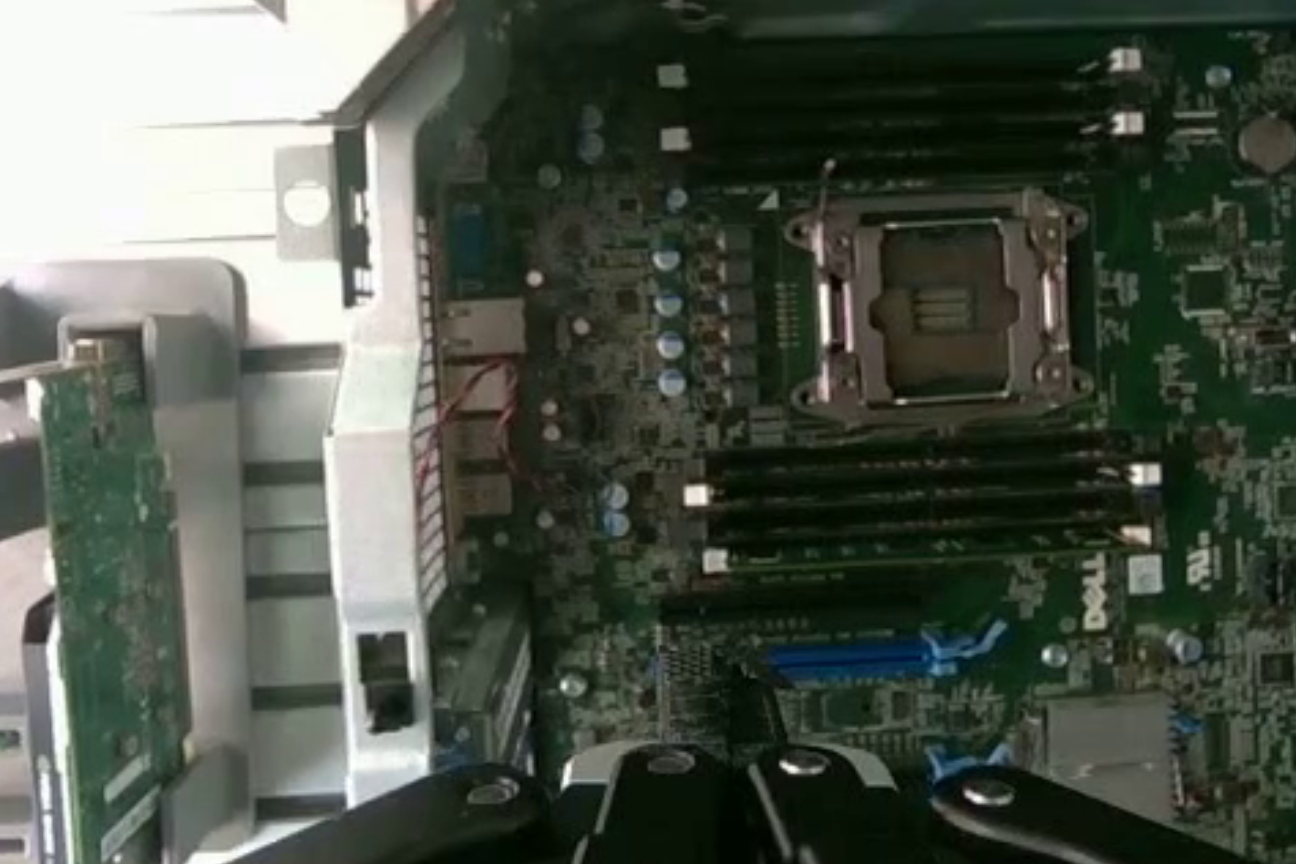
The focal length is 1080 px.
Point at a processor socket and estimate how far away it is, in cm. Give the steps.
Position in the image: (939, 285)
Opposite edges: (818, 311), (1067, 303)
Size in pixels = √((1067 − 818)² + (311 − 303)²) = 249 px
Real size ≈ 8.4 cm
Distance = focal length × real size / size in pixels = 1080 × 8.4 / 249 = 36.4 cm
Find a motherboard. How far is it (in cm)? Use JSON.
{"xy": [892, 381], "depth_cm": 35.9}
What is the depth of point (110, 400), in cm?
31.9
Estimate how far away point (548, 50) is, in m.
0.347
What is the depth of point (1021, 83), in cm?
35.6
